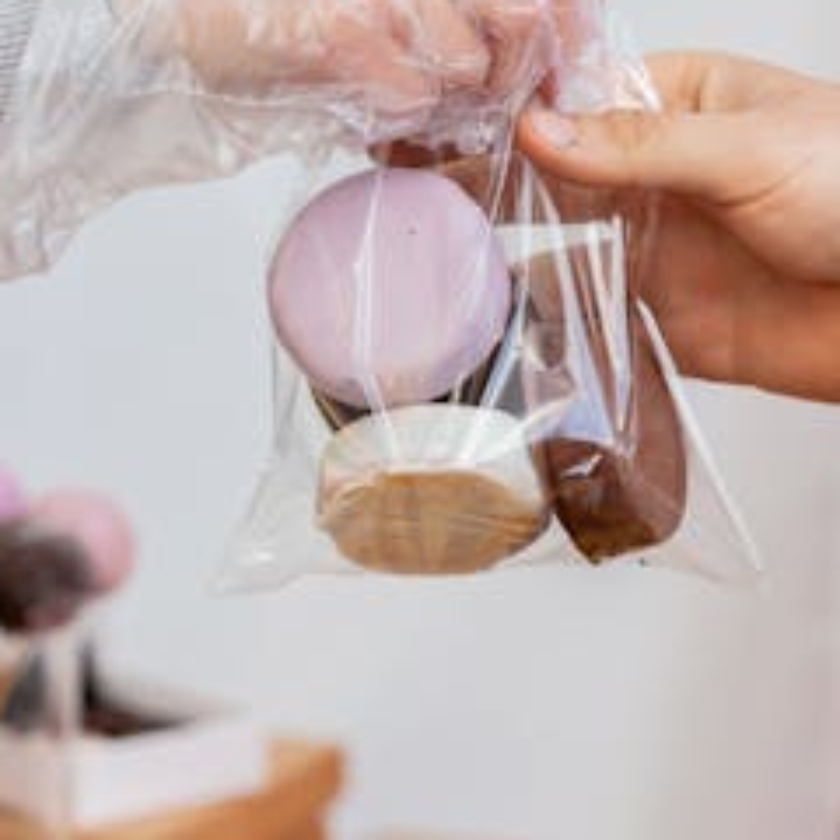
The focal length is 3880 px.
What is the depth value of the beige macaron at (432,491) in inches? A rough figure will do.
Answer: 37
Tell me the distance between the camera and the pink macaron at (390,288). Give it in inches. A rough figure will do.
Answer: 38
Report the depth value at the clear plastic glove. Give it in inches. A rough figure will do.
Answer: 37
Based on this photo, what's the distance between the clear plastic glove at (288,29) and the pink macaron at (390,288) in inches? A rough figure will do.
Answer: 3
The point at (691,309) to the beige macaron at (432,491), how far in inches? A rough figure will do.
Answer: 7
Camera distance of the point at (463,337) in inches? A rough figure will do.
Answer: 38
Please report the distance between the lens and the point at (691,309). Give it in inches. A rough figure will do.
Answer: 43
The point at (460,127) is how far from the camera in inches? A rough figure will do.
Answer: 39
